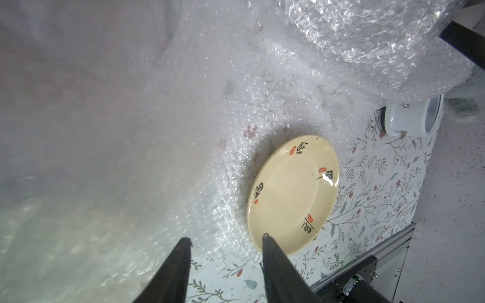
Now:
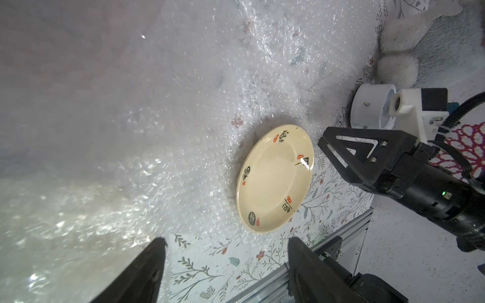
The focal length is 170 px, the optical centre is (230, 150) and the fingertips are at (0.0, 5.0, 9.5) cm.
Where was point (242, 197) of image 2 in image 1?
[254, 217]
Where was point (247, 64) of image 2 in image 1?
[257, 69]
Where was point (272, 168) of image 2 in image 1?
[290, 183]
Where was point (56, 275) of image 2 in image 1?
out of view
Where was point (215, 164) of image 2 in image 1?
[225, 180]
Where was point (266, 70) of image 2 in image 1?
[280, 75]
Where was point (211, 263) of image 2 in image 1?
[225, 286]
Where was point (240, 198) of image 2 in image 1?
[252, 218]
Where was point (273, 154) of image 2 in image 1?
[290, 168]
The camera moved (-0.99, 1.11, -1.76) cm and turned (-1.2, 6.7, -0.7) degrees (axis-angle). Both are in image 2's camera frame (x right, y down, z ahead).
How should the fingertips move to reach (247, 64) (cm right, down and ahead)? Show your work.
Same point in image 1: (257, 69)
Lens distortion: small
Corrected for the turn = (257, 69) rotated by (1.2, -6.7, 0.7) degrees = (238, 66)
Shift in x = 238 - 247 = -9 px, too small to triangulate
Estimated depth ~ 18.1 cm
Right of the camera ~ 1.7 cm
Down from the camera ~ -8.6 cm
Offset = (right, down, depth) - fingertips = (1.7, -8.6, 18.1) - (0.0, 5.0, 9.5) = (1.7, -13.6, 8.6) cm
If I closed now, would that point be between the fingertips? no
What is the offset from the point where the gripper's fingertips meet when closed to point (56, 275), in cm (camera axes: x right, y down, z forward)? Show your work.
Same point in image 1: out of view, so can't triangulate
Estimated depth ~ 13.6 cm
Right of the camera ~ -14.0 cm
Down from the camera ~ 9.5 cm
Offset = (right, down, depth) - fingertips = (-14.0, 9.5, 13.6) - (0.0, 5.0, 9.5) = (-14.0, 4.5, 4.1) cm
If I closed now, would that point be between the fingertips? no
